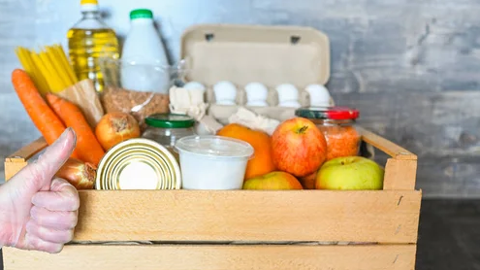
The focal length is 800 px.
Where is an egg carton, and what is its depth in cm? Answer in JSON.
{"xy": [254, 63], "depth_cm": 135.8}
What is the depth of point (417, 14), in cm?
137.7
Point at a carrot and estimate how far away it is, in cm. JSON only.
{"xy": [38, 108], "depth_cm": 114.2}
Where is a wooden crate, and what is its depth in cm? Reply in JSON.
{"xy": [233, 241], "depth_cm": 97.9}
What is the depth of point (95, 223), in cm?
96.6
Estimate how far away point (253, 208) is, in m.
0.97
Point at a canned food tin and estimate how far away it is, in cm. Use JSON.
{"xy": [138, 167], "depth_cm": 100.7}
